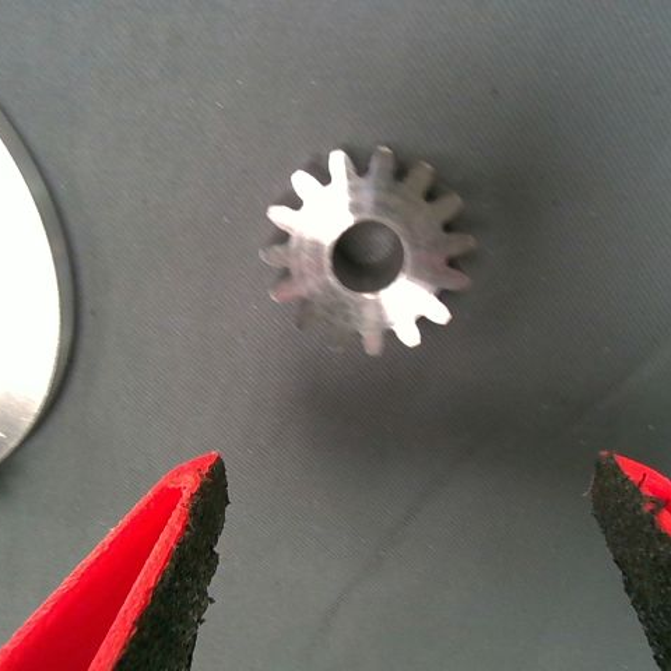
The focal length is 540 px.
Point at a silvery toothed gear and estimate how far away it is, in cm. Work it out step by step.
Position in the image: (366, 292)
Edge pixels: (270, 207), (466, 286)
Size in the image = √((466 − 270)² + (286 − 207)²) = 211 px
Actual size ≈ 4.1 cm
Depth = focal length × actual size ÷ size in the image = 540 × 4.1 ÷ 211 = 10.5 cm
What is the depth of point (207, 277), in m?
0.130
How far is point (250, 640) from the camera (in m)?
0.177
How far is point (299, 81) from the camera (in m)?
0.114
